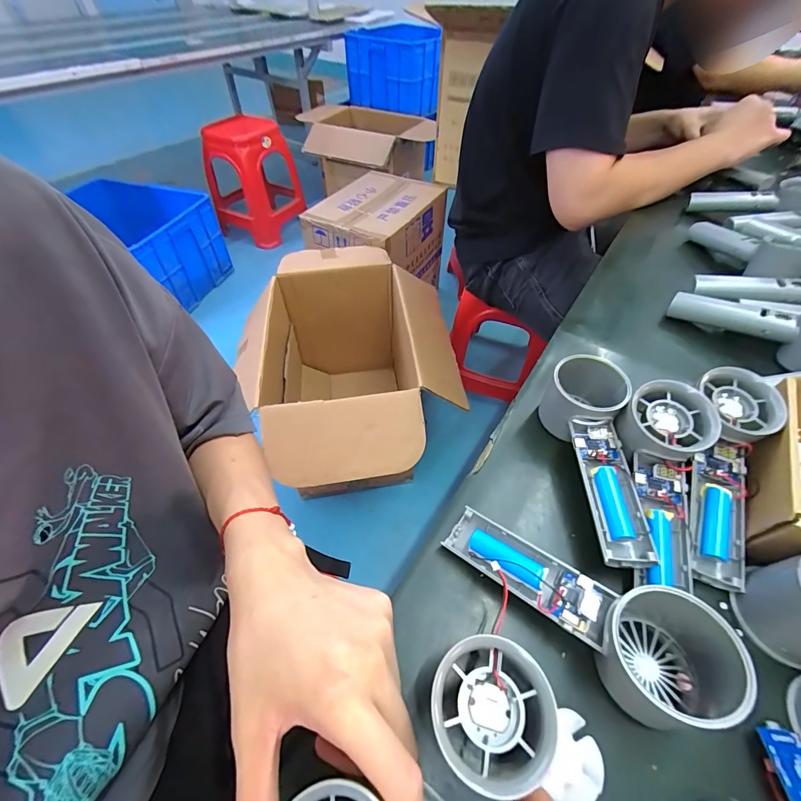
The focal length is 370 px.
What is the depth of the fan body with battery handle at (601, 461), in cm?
28.0
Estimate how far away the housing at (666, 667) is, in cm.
20.1
